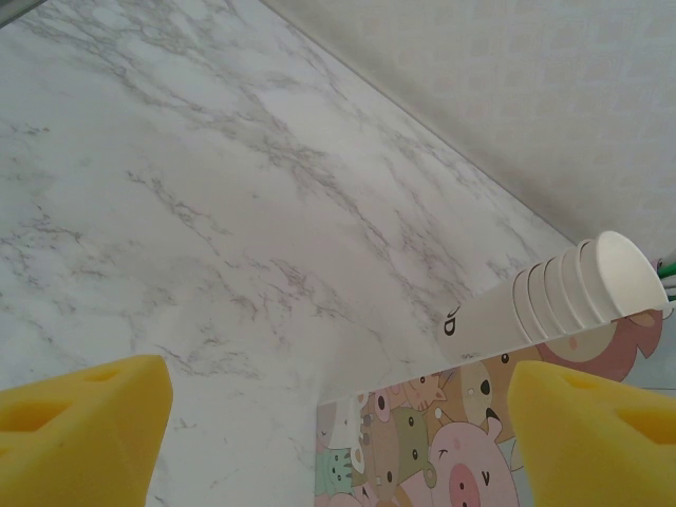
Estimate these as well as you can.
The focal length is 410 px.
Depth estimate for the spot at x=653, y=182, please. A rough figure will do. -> Roughly 0.61 m from the viewpoint.
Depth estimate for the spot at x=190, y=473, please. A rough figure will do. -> Roughly 0.27 m from the viewpoint.
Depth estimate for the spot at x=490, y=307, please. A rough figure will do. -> Roughly 0.38 m from the viewpoint.
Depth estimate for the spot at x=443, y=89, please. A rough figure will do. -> Roughly 0.59 m from the viewpoint.
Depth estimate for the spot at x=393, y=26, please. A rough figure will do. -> Roughly 0.54 m from the viewpoint.
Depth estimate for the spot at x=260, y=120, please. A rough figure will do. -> Roughly 0.44 m from the viewpoint.
